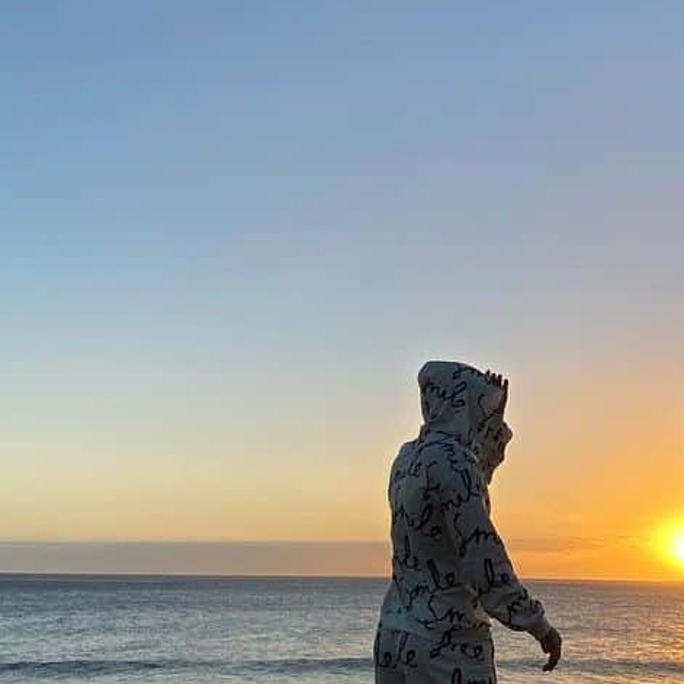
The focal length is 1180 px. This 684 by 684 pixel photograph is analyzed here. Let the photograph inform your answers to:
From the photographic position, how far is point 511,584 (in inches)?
133

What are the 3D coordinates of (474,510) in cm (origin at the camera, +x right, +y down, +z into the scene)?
(38, 49, 338)

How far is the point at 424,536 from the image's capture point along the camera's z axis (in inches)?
136

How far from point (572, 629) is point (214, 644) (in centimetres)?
3039

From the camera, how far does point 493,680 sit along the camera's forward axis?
3575mm

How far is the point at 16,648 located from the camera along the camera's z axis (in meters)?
49.1

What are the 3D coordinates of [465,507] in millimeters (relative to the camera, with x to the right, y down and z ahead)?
(359, 482, 3388)

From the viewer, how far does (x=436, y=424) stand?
359 centimetres

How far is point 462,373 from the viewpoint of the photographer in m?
3.61

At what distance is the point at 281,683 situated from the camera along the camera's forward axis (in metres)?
33.8

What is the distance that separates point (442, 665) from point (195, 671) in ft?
119

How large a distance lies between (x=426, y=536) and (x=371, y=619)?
258 ft

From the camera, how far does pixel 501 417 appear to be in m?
3.65

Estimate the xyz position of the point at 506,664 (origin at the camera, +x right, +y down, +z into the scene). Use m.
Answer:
(6.50, 12.77, 46.04)

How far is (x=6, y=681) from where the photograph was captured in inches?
1380
